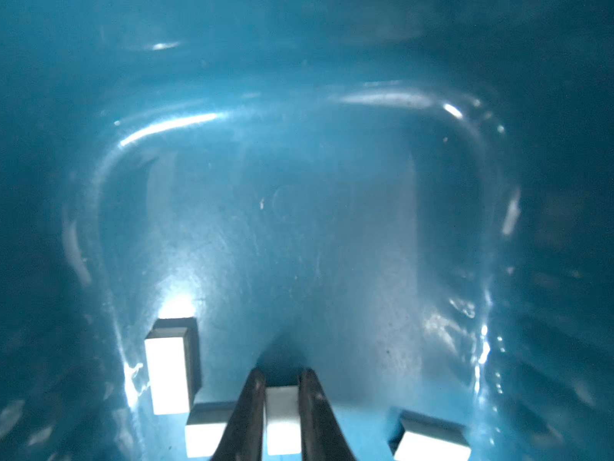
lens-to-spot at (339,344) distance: 9.2 centimeters
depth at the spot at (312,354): 9.1 centimeters
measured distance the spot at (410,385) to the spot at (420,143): 7.8 centimeters
